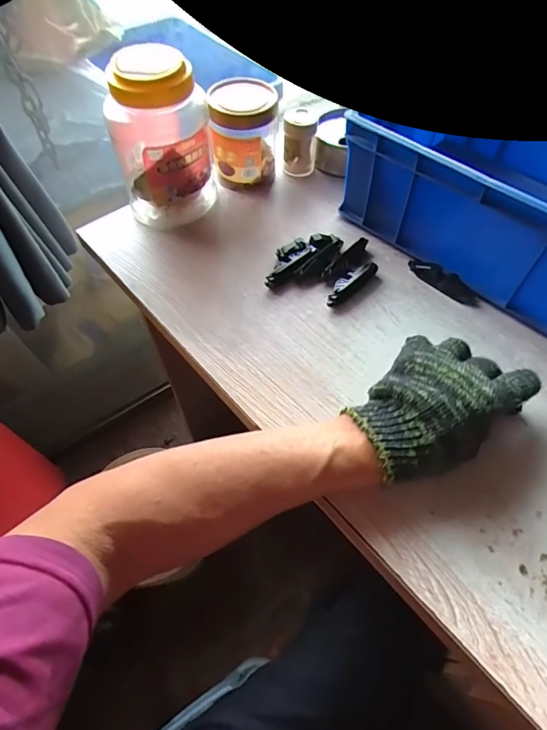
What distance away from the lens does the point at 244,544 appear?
0.932 metres

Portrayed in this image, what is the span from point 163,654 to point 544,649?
76.0 cm

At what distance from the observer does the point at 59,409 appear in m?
1.253

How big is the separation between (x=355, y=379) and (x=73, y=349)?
3.887 feet

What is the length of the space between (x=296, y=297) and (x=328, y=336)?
6.5 cm

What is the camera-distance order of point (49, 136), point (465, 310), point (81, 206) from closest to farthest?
1. point (465, 310)
2. point (49, 136)
3. point (81, 206)

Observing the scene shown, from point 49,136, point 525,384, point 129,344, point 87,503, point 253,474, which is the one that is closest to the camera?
point 87,503

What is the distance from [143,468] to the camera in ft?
0.943

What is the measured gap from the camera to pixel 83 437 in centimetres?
110.6

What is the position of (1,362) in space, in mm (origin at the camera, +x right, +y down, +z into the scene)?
(-693, -8, 1069)

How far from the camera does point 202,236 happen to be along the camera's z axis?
55.7cm

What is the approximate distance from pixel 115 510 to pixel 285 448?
0.406 feet

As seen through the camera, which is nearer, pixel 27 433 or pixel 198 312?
pixel 198 312

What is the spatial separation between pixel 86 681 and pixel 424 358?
84.4cm

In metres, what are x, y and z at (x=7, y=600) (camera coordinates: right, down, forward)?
(-0.131, 0.116, 0.207)

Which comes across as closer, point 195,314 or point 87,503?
point 87,503

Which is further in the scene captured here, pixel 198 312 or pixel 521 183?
pixel 521 183

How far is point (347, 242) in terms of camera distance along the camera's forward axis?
20.23 inches

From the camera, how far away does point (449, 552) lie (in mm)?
332

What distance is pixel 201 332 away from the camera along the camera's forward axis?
1.472 feet

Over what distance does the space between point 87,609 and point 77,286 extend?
1.149 m

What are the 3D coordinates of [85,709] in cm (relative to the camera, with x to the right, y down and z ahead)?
(-33.3, 61.1, 74.4)

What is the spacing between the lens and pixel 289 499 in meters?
0.315
